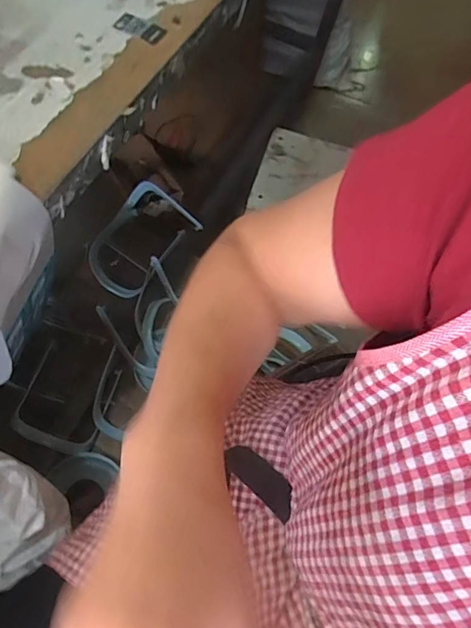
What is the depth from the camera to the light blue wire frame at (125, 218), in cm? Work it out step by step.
Edge pixels: (179, 202), (100, 285)
Physical span across the view ≈ 25.6 cm
Span in pixels = √((179 − 100)² + (285 − 202)²) = 115 px
Focal length ≈ 470 px
Distance from the camera = focal length × physical span / span in pixels = 470 × 25.6 / 115 = 104.6 cm
